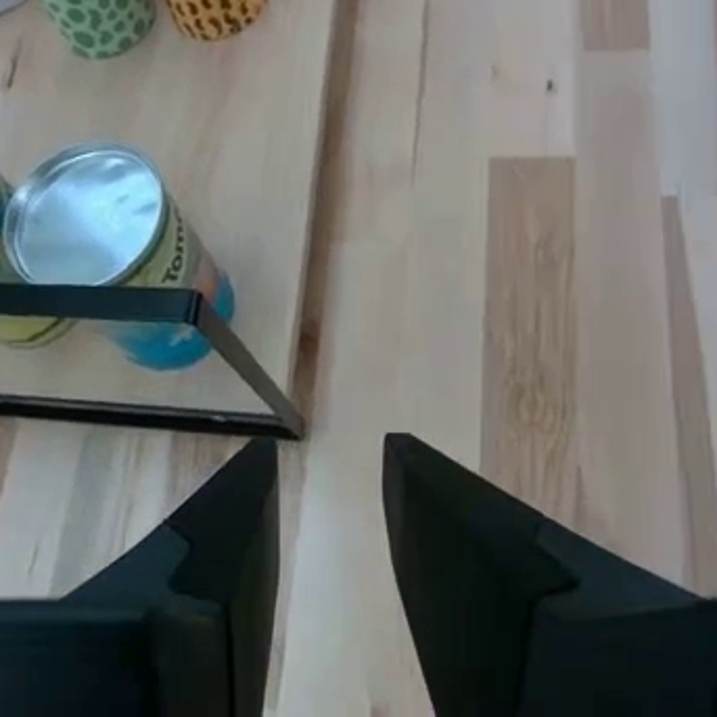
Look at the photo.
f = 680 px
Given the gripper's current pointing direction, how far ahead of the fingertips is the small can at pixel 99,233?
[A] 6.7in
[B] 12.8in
[A]
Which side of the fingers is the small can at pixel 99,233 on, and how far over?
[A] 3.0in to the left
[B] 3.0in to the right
[A]
